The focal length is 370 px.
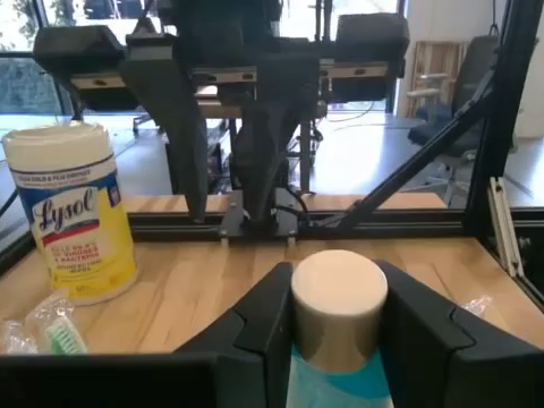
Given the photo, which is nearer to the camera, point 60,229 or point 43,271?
point 60,229

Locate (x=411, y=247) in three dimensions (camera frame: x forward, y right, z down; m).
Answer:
(0.575, 0.226, 0.070)

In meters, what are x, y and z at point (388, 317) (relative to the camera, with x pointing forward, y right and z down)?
(0.083, 0.027, 0.026)

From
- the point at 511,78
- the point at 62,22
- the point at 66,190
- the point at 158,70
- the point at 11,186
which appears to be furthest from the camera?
the point at 62,22

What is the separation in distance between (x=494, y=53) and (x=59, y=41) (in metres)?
0.524

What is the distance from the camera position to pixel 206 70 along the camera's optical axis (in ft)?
0.624

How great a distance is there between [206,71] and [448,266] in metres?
0.471

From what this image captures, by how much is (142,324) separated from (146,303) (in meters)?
0.041

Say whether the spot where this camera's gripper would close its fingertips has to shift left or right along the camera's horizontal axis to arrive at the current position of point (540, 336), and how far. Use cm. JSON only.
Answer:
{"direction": "right", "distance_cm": 28.8}

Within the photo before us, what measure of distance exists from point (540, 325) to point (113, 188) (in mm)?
541

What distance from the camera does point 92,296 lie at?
0.481 m

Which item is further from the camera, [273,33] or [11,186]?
[11,186]

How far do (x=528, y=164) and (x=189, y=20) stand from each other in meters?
3.810

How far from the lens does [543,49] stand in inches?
134.17

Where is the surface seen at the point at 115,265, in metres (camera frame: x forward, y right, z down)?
(0.489, -0.202, 0.080)

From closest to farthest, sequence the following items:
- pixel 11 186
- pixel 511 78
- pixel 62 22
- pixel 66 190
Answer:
1. pixel 66 190
2. pixel 511 78
3. pixel 11 186
4. pixel 62 22

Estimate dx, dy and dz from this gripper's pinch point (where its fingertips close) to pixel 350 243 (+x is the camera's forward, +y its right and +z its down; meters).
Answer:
(0.488, 0.112, 0.044)

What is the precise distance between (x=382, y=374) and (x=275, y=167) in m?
0.122

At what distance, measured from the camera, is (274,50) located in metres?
0.183

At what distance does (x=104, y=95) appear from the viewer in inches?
8.17

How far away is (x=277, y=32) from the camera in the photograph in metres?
0.194

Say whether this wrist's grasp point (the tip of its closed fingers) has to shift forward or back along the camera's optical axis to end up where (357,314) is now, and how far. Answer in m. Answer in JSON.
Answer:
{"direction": "back", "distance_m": 0.028}

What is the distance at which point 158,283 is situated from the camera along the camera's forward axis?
1.712ft

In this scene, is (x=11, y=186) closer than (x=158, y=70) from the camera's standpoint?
No

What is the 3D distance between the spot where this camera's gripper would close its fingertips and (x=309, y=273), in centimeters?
2.1

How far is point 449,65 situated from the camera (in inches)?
161.25

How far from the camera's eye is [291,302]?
85 millimetres
